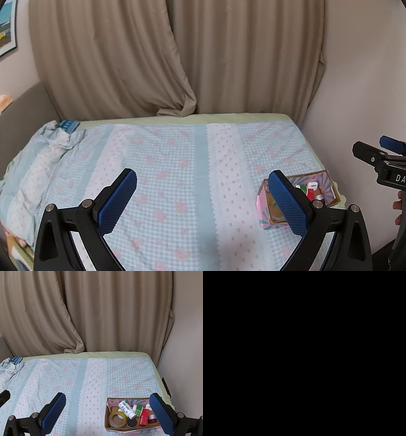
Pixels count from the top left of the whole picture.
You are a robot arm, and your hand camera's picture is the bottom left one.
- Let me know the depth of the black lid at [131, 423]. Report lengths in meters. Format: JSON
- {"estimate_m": 0.379}
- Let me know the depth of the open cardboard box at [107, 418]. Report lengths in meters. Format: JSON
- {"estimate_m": 0.400}
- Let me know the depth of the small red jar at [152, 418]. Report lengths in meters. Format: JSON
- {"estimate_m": 0.374}
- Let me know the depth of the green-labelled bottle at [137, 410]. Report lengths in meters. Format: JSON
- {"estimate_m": 0.418}
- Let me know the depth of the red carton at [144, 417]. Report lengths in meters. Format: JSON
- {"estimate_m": 0.396}
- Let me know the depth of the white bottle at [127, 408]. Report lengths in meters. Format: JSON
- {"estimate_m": 0.409}
